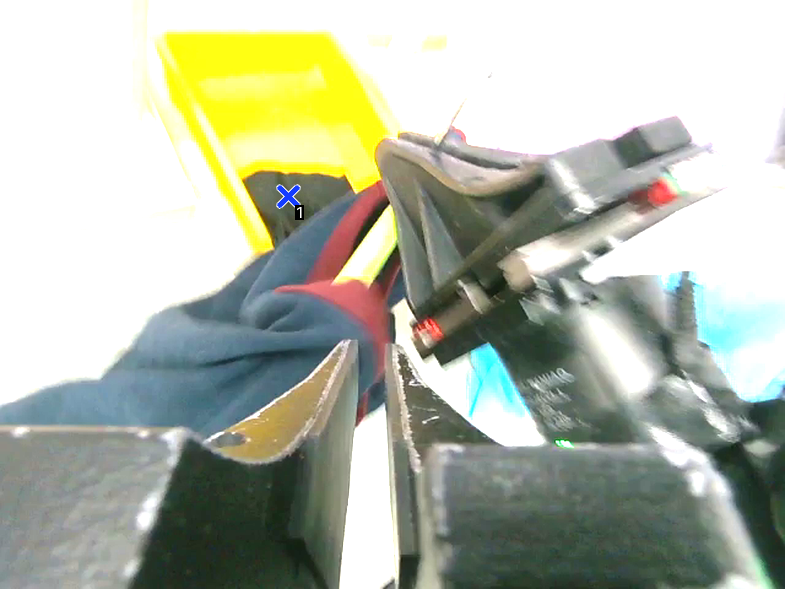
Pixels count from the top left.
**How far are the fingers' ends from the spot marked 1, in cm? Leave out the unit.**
42.0

